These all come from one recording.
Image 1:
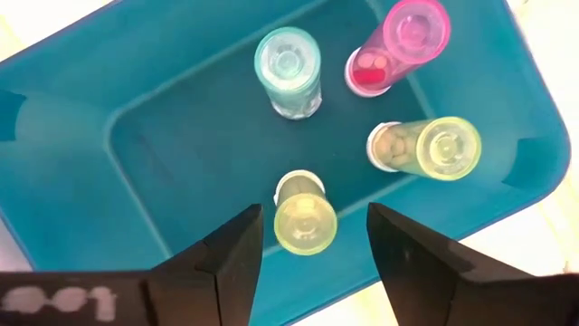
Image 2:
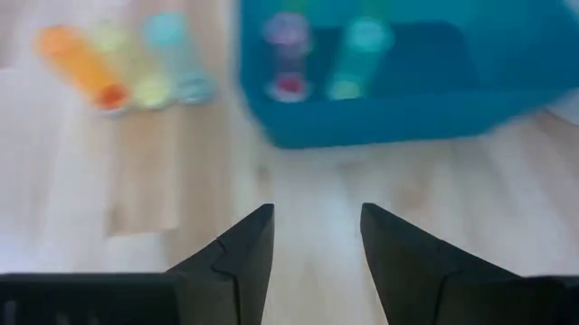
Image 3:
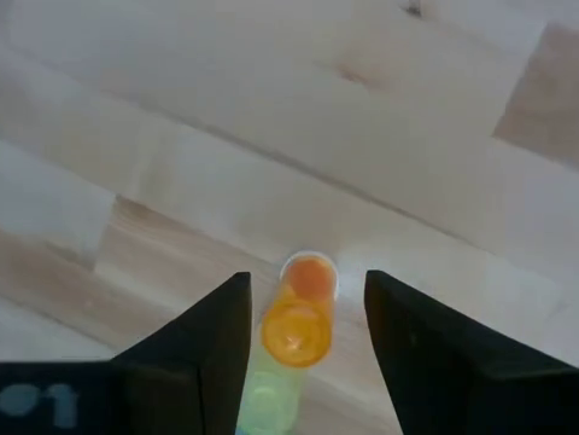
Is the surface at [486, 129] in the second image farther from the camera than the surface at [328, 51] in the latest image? yes
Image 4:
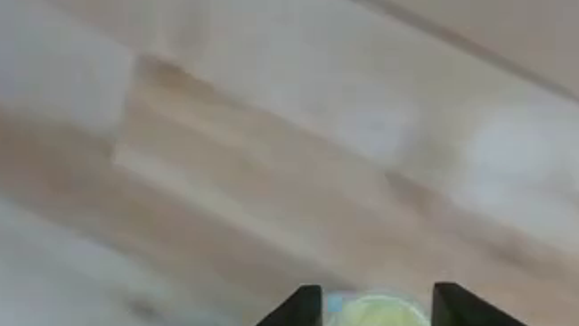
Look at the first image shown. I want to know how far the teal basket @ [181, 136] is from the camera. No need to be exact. 16 centimetres
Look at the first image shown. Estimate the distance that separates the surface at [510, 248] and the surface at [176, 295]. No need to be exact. 19 centimetres
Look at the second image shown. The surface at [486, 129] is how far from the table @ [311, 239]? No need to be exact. 14 centimetres
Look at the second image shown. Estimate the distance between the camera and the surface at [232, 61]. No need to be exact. 23 centimetres
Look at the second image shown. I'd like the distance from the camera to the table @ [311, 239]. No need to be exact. 18 centimetres
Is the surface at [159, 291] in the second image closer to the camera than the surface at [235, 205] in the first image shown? yes
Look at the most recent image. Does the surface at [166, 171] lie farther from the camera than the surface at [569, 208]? yes
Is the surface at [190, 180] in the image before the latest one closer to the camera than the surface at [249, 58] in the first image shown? no
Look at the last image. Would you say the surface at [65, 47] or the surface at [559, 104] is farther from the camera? the surface at [65, 47]
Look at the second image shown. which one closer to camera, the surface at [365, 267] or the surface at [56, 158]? the surface at [365, 267]
